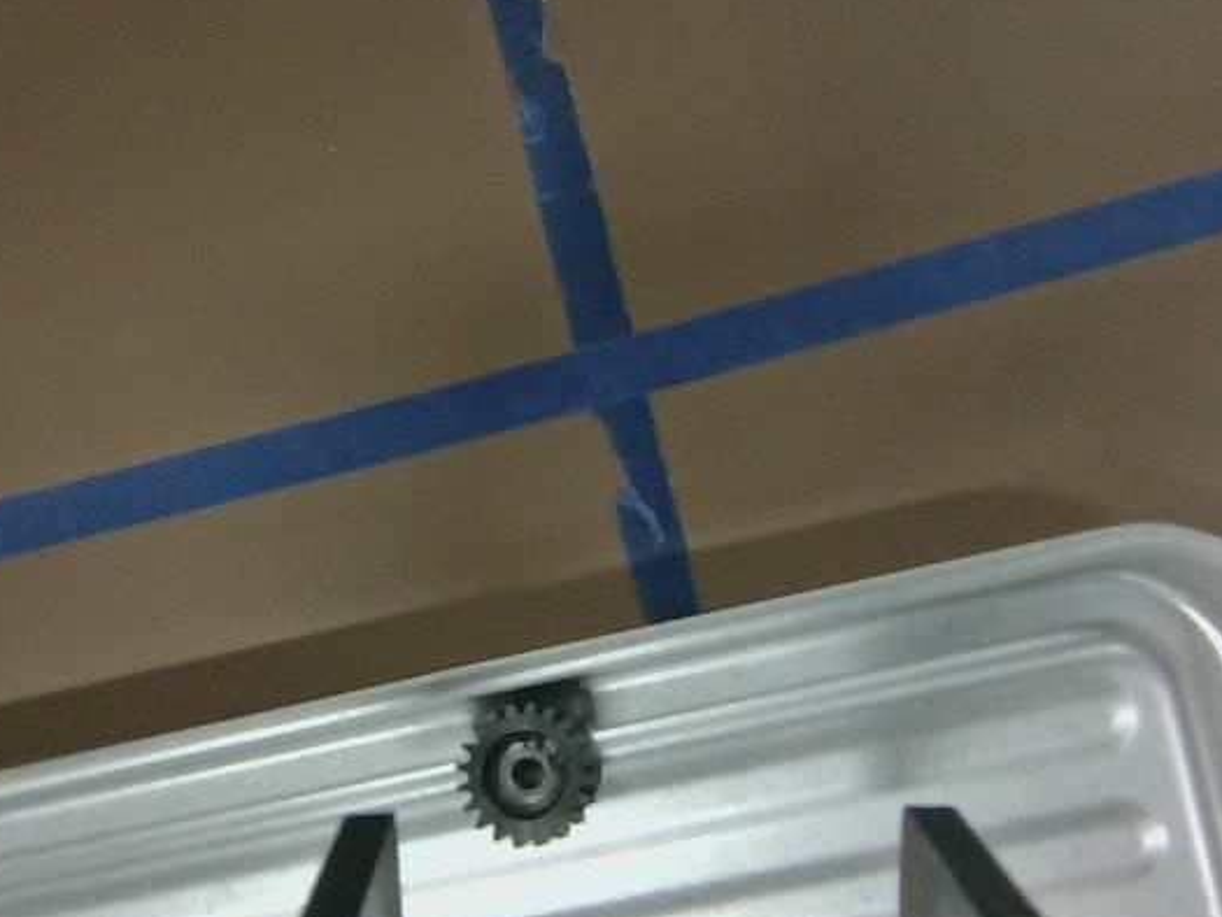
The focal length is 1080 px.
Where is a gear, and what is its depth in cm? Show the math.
Pixel: (531, 769)
Edges: (466, 752), (593, 799)
Span in the image = √((593 - 466)² + (799 - 752)²) = 135 px
Actual span ≈ 2.1 cm
Distance = focal length × actual span / span in the image = 1080 × 2.1 / 135 = 16.8 cm
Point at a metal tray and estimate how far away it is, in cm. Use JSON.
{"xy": [1097, 690], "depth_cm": 17.1}
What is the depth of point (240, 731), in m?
0.171
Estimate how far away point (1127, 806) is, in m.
0.171
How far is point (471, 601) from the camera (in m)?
0.181
